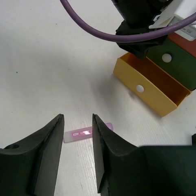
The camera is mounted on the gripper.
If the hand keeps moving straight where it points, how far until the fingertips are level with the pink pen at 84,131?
About 4 inches.

